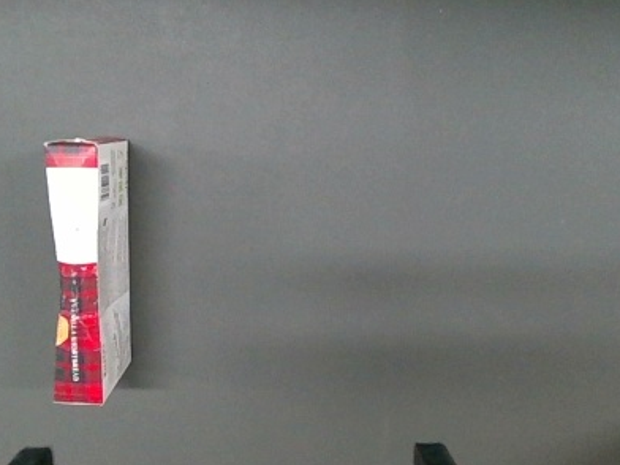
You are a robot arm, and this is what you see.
Let me know the depth of the point at <329, 41>. Report lengths in inches.
Answer: 20.2
Tell me how far into the scene the point at <516, 171> sits, measured from the camera. Report lengths in inches.
Answer: 21.3
please estimate depth for the point at <245, 309>
Report lengths in inches.
Answer: 21.5
Between the point at <589, 223> and the point at <76, 26>, what's the distance (inches)?
Answer: 18.5
what is distance of the point at <589, 223> to the camera
Report lengths in inches.
Answer: 21.8
